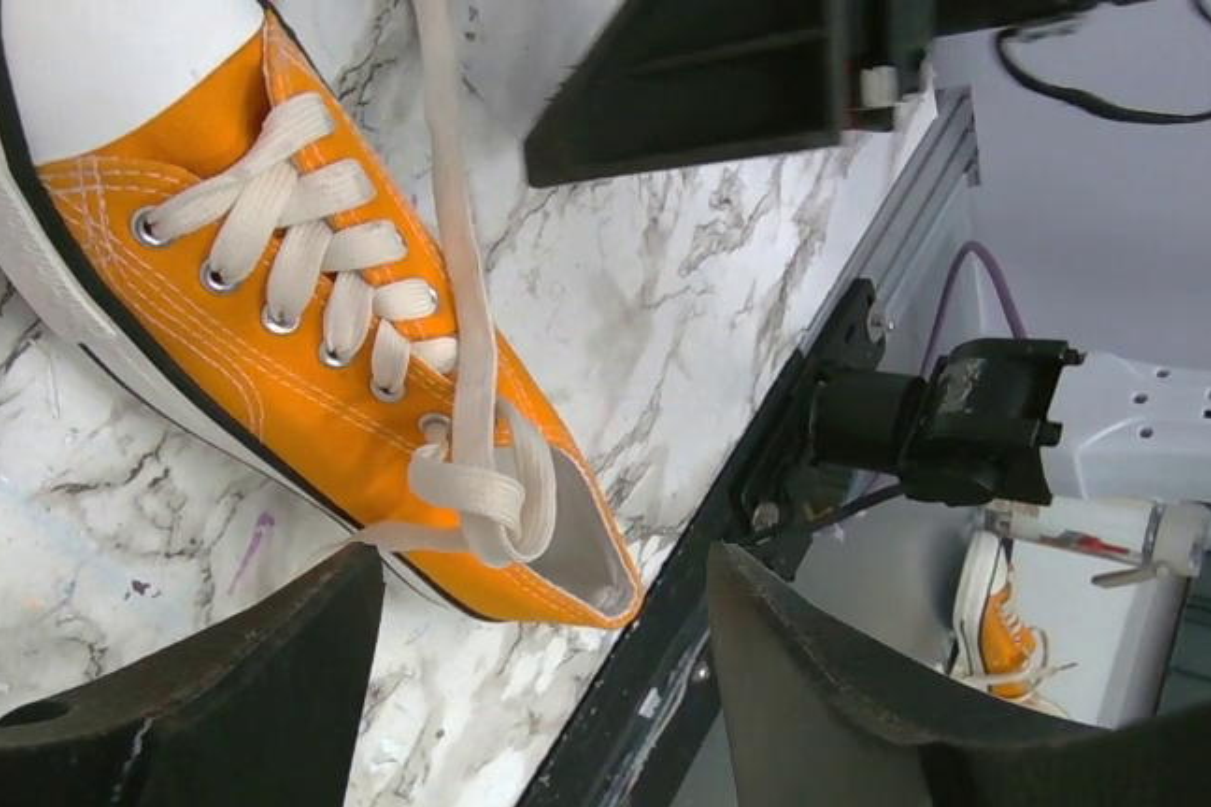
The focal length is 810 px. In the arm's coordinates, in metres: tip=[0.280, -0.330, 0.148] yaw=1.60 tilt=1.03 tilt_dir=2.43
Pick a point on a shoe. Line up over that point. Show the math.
Shoe: at (202, 228)
Going straight down, the gripper lands at: (212, 466)
Gap right in the picture: about -0.017 m
Gap up in the picture: about 0.063 m
Picture right, in the arm's axes = (cos(yaw), sin(yaw)) = (cos(1.60), sin(1.60)) = (-0.029, 1.000)
Picture up, in the arm's axes = (-sin(yaw), cos(yaw)) = (-1.000, -0.029)
Move = gap right * picture right + gap up * picture up = -0.017 * (-0.029, 1.000) + 0.063 * (-1.000, -0.029) = (-0.063, -0.019) m
Goal = tip + move = (0.280, -0.330) + (-0.063, -0.019) = (0.217, -0.349) m
Distance to move = sqrt((-0.063)^2 + (-0.019)^2) = 0.066 m
Lined up before the move (within 0.02 m)? 0.066 >= 0.02, so no
